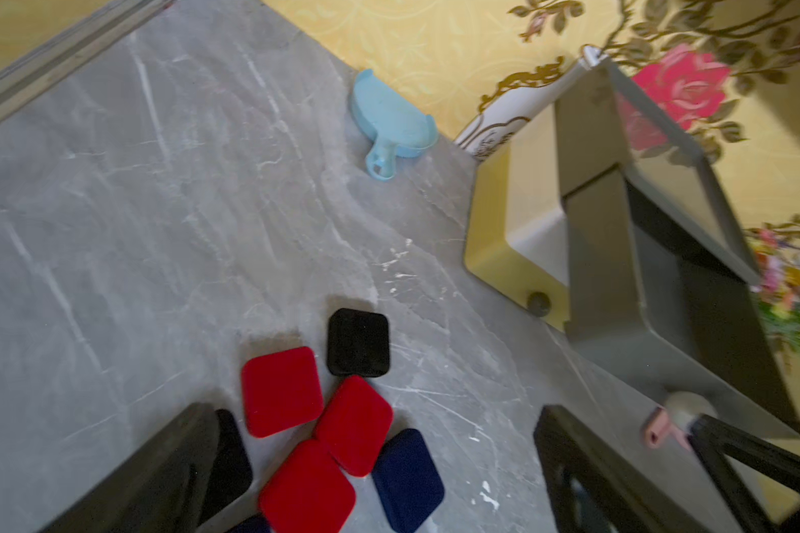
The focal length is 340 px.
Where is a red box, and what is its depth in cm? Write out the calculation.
Position in the image: (281, 389)
Opposite edges: (242, 401), (319, 384)
Apparent span = √((319 - 242)² + (401 - 384)²) = 79 px
Actual span ≈ 6.0 cm
Depth = focal length × actual span / apparent span = 340 × 6.0 / 79 = 25.8 cm
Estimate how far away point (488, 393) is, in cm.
38.8
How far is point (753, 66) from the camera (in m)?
0.419
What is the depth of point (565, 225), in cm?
34.8
